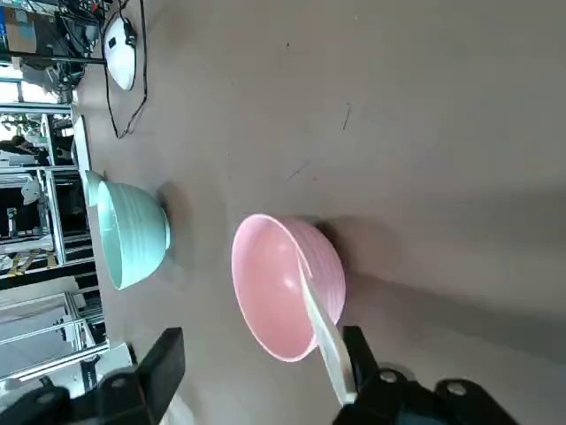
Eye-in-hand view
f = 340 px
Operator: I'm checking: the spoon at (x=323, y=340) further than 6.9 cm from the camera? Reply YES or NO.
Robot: YES
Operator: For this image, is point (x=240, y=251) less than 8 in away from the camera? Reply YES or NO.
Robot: NO
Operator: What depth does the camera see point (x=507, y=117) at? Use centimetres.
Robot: roughly 17.6 cm
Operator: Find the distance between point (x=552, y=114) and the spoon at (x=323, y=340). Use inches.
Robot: roughly 6.1 in
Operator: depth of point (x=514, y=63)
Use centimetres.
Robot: roughly 17.0 cm
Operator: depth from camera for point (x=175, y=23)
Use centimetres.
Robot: roughly 50.2 cm
